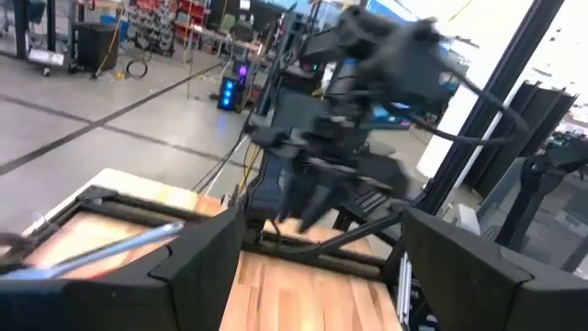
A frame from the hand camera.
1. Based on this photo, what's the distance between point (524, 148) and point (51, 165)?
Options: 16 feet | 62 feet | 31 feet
16 feet
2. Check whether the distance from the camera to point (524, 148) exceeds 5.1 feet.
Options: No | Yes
Yes
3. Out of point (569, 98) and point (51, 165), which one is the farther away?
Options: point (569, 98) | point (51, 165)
point (569, 98)
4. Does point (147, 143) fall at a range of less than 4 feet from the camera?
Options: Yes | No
No
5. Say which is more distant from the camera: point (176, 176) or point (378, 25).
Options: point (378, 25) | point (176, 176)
point (176, 176)
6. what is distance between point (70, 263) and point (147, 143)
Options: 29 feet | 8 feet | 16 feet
8 feet
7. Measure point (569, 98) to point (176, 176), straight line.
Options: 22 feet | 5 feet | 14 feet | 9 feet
14 feet
